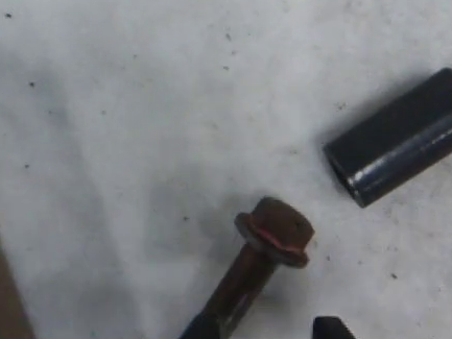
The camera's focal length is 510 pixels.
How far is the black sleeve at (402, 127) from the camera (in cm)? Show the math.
Actual size ≈ 1.7 cm
Edges: (387, 104), (427, 167)
Size in the image = √((427 − 387)² + (167 − 104)²) = 75 px
Distance from the camera = focal length × actual size ÷ size in the image = 510 × 1.7 ÷ 75 = 11.6 cm
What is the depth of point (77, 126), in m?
0.134
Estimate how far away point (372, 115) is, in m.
0.122
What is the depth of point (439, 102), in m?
0.116
